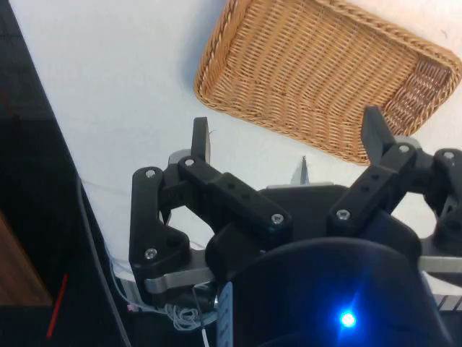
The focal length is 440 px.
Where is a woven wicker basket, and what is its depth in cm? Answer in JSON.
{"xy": [310, 58], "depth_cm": 56.9}
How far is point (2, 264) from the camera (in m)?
1.009
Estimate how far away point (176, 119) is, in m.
0.659
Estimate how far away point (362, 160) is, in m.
0.634
